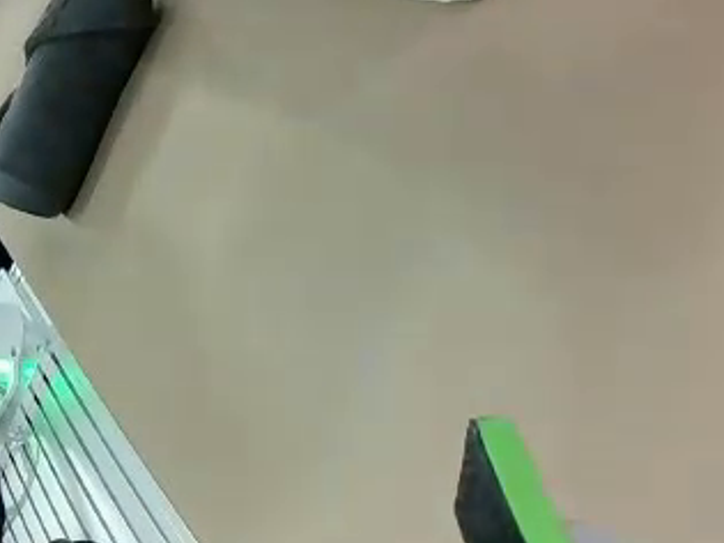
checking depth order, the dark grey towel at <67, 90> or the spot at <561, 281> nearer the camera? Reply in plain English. In the depth comparison of the dark grey towel at <67, 90> and the spot at <561, 281>, the closer one is the spot at <561, 281>.
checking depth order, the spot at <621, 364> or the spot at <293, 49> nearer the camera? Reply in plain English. In the depth comparison of the spot at <621, 364> and the spot at <293, 49>, the closer one is the spot at <621, 364>.
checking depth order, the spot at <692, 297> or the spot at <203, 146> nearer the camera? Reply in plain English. In the depth comparison of the spot at <692, 297> and the spot at <203, 146>, the closer one is the spot at <692, 297>.
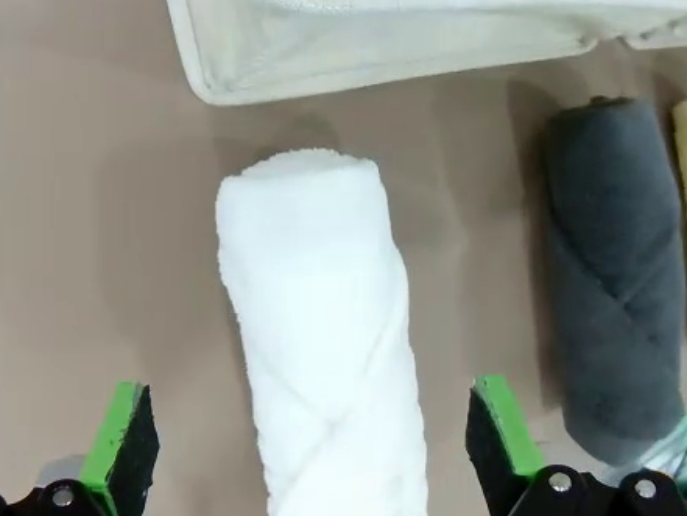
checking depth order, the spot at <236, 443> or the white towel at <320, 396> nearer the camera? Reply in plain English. In the depth comparison of the spot at <236, 443> and the white towel at <320, 396>, the closer one is the white towel at <320, 396>.
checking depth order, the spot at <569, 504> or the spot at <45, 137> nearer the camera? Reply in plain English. In the depth comparison of the spot at <569, 504> and the spot at <45, 137>, the closer one is the spot at <569, 504>.
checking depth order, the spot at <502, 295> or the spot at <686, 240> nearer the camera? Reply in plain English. In the depth comparison of the spot at <502, 295> and the spot at <686, 240>, the closer one is the spot at <502, 295>.
